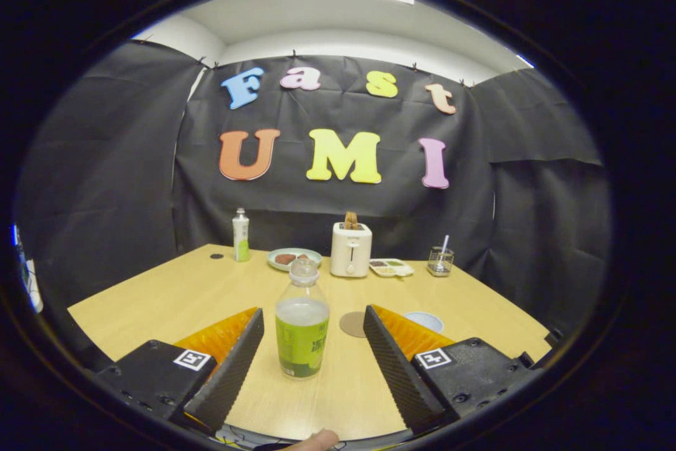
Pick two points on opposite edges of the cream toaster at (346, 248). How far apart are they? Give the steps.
True size ≈ 12.2 cm
Edges: (331, 248), (370, 250)
Size in pixels = sqrt((370 - 331)^2 + (250 - 248)^2) = 39 px
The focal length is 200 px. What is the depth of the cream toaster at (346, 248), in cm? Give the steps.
Distance from the camera = focal length * true size / size in pixels = 200 * 12.2 / 39 = 62.6 cm
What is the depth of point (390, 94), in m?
0.774
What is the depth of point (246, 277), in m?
0.551
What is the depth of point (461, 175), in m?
0.788
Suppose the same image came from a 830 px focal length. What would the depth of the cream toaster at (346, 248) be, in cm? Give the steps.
Distance from the camera = focal length * true size / size in pixels = 830 * 12.2 / 39 = 259.6 cm
